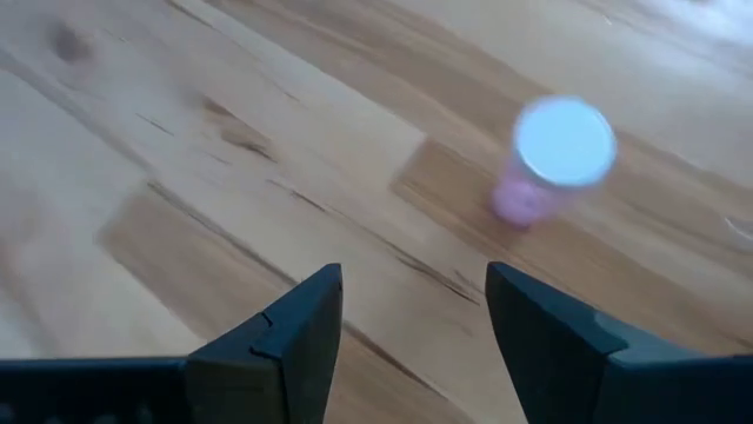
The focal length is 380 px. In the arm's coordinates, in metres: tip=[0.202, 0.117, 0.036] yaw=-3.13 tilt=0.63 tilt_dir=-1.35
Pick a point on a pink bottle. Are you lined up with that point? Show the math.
Pink bottle: pixel (562, 150)
Where the gripper would land if lowered vertically: (429, 288)
Gap right in the image ≈ 0.040 m
Gap up in the image ≈ 0.034 m
Image right, in the arm's axes = (cos(yaw), sin(yaw)) = (cos(-3.13), sin(-3.13)) = (-1.000, -0.012)
Image up, in the arm's axes = (-sin(yaw), cos(yaw)) = (0.012, -1.000)
Move = gap right × image right + gap up × image up = 0.040 × (-1.000, -0.012) + 0.034 × (0.012, -1.000) = (-0.040, -0.034) m
New position = tip + move = (0.202, 0.117) + (-0.040, -0.034) = (0.162, 0.083) m
Distance to move = √((-0.040)² + (-0.034)²) = 0.052 m
Lined up (within 0.02 m)? 0.052 ≥ 0.02, so no
